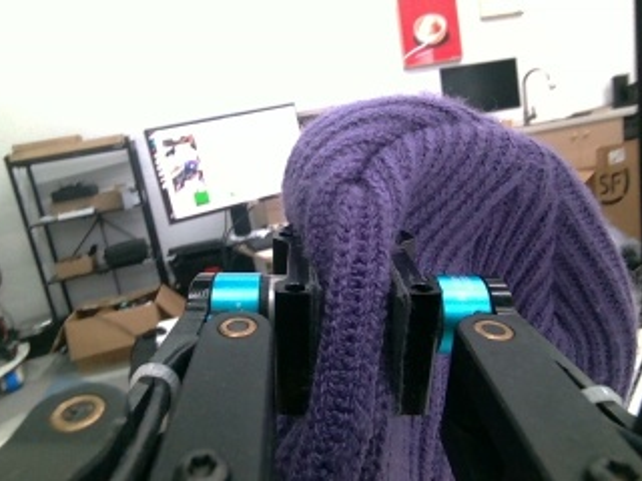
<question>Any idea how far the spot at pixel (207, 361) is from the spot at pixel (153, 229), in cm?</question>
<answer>Looks like 297.2 cm.</answer>
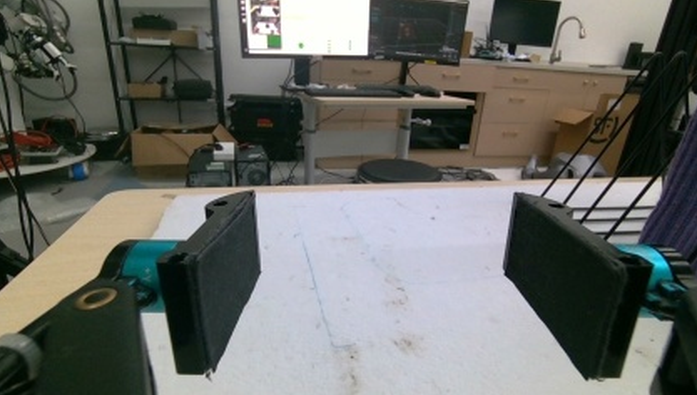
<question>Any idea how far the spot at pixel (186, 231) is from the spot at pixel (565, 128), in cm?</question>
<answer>Looks like 318.9 cm.</answer>
